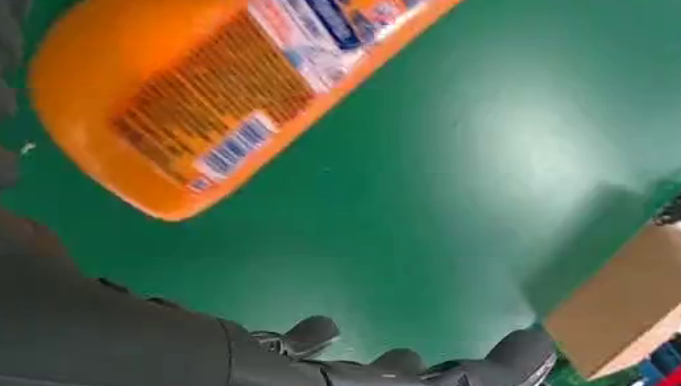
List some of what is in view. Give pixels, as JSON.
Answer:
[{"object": "bottle", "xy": [283, 30]}]

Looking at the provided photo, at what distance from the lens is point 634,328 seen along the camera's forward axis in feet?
2.297

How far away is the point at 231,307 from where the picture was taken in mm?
428

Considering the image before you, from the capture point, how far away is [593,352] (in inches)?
28.80

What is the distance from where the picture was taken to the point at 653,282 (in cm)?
69.5
